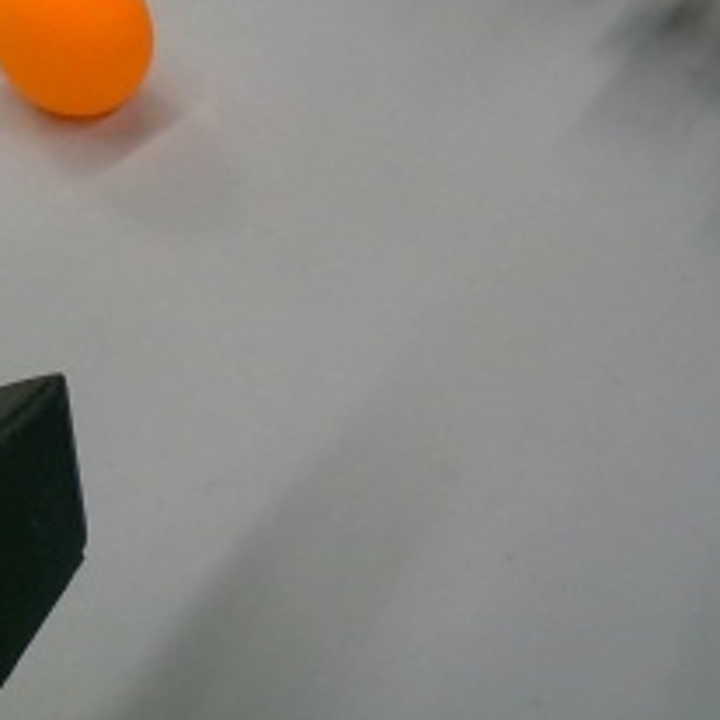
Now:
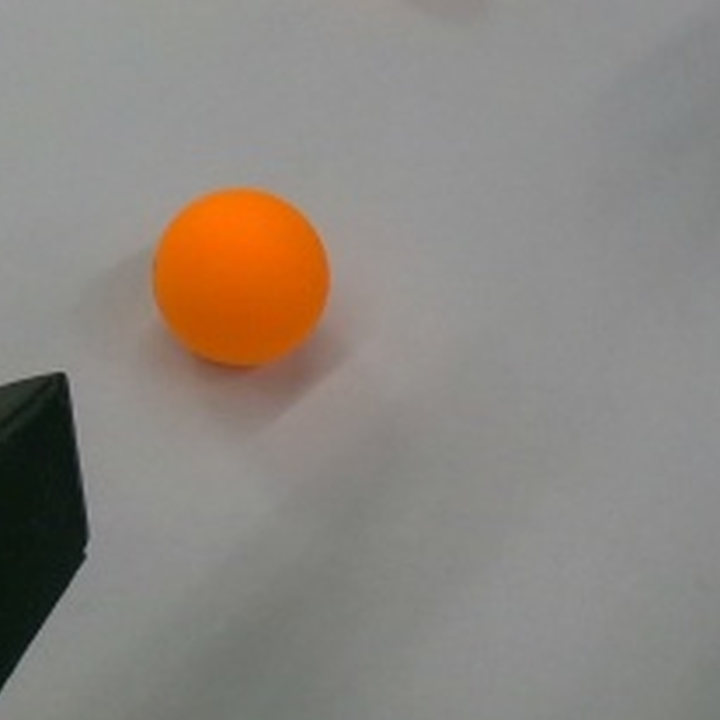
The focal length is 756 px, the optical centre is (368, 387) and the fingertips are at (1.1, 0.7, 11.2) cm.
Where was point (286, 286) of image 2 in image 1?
[116, 42]
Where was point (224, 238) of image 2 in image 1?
out of view
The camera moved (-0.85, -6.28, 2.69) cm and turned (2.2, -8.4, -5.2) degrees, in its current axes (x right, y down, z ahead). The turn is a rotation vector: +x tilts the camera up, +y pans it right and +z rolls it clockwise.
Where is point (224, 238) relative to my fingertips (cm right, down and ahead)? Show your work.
In image 1: out of view, so can't triangulate
Estimated depth ≈ 16.1 cm
Right of the camera = (x - centre x) * depth / focal length = (224 - 368) * 16.1 / 756 = -3.1 cm
Down from the camera = (y - centre y) * depth / focal length = (238 - 387) * 16.1 / 756 = -3.2 cm
Offset = (right, down, depth) - fingertips = (-3.1, -3.2, 16.1) - (1.1, 0.7, 11.2) = (-4.2, -3.9, 4.9) cm
Would closing now pinch that exact spot? no
